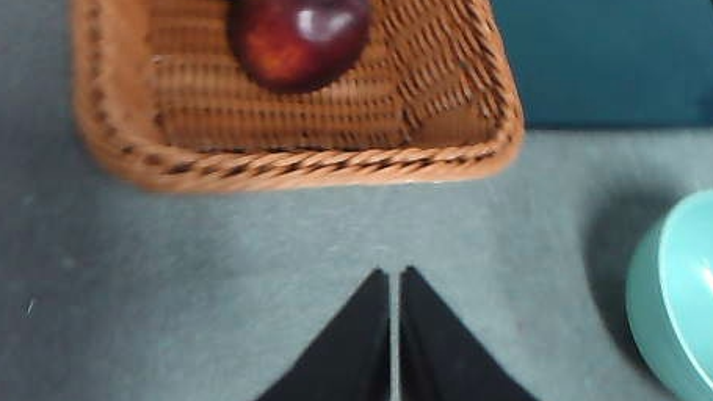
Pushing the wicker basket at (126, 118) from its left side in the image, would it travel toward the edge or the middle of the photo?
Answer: the middle
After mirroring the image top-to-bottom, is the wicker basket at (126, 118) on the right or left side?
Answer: left
